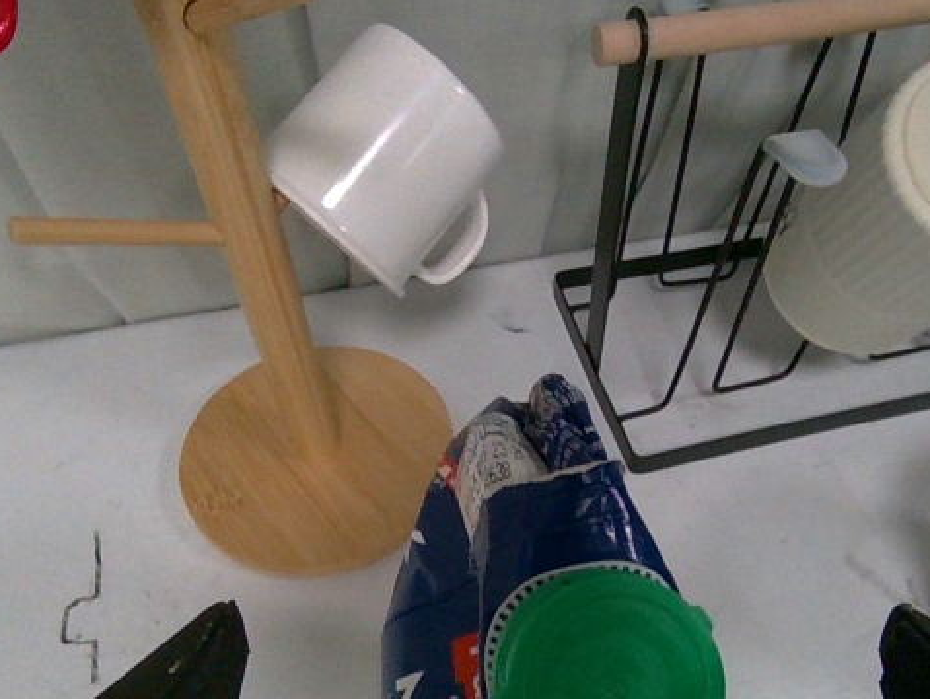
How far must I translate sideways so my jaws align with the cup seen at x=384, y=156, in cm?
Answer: left: 3.8 cm
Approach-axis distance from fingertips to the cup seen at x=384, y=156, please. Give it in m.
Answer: about 0.186 m
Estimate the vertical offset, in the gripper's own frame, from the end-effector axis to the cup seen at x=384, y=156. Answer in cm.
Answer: up: 2.5 cm
